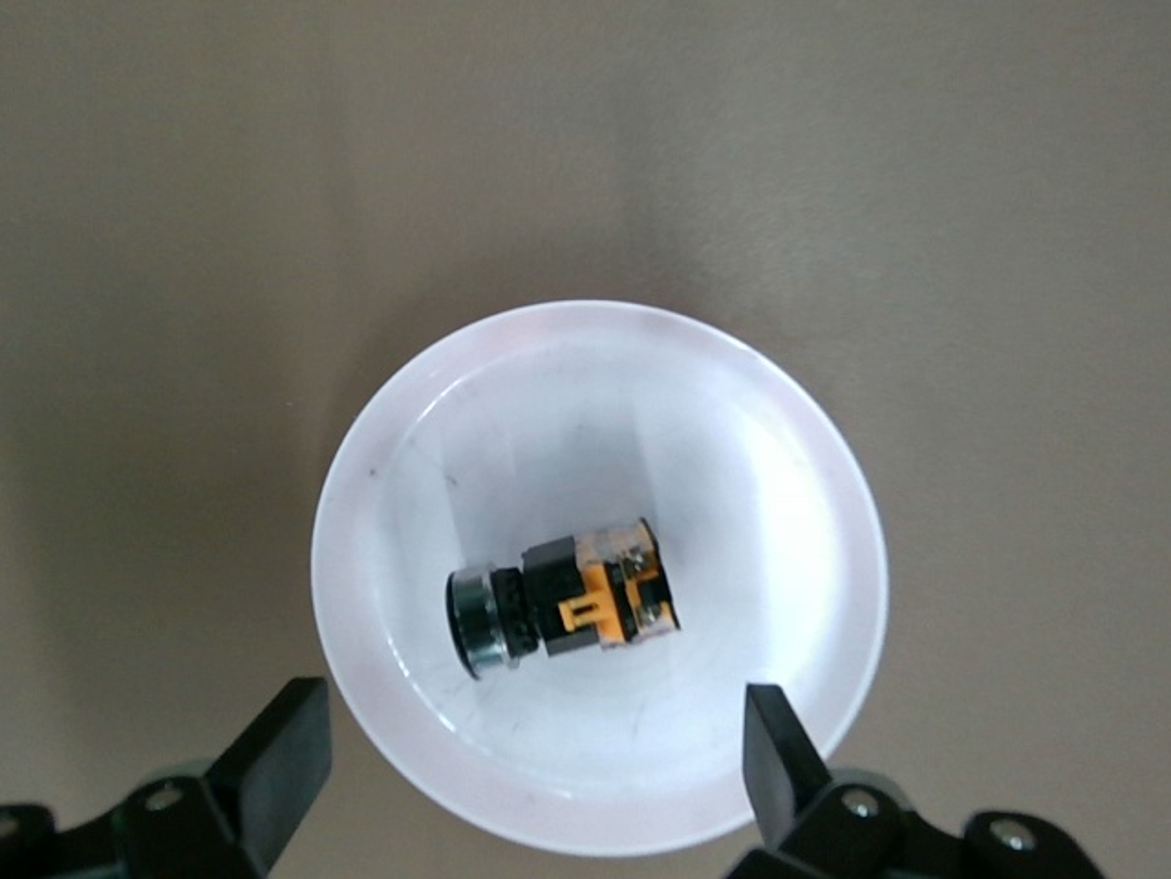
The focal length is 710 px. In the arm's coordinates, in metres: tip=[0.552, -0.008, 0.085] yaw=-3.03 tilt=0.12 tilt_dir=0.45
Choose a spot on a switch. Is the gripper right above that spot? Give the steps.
Switch: at (568, 603)
Where the gripper would land: (570, 617)
Error right in the image ≈ -0.001 m
Error up in the image ≈ 0.004 m
Image right, in the arm's axes = (cos(yaw), sin(yaw)) = (cos(-3.03), sin(-3.03)) = (-0.994, -0.111)
Image up, in the arm's axes = (-sin(yaw), cos(yaw)) = (0.111, -0.994)
Move = error right · image right + error up · image up = -0.001 · (-0.994, -0.111) + 0.004 · (0.111, -0.994) = (0.001, -0.004) m
New position = tip + move = (0.552, -0.008) + (0.001, -0.004) = (0.553, -0.012) m
Distance to move = √(0.001² + (-0.004)²) = 0.004 m
Lined up (within 0.02 m)? 0.004 < 0.02, so yes
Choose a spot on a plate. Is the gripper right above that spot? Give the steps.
Plate: at (549, 368)
Where the gripper would land: (570, 617)
Error right in the image ≈ -0.010 m
Error up in the image ≈ 0.072 m
Image right, in the arm's axes = (cos(yaw), sin(yaw)) = (cos(-3.03), sin(-3.03)) = (-0.994, -0.111)
Image up, in the arm's axes = (-sin(yaw), cos(yaw)) = (0.111, -0.994)
Move = error right · image right + error up · image up = -0.010 · (-0.994, -0.111) + 0.072 · (0.111, -0.994) = (0.018, -0.070) m
New position = tip + move = (0.552, -0.008) + (0.018, -0.070) = (0.570, -0.078) m
Distance to move = √(0.018² + (-0.070)²) = 0.072 m
Lined up (within 0.02 m)? 0.072 ≥ 0.02, so no
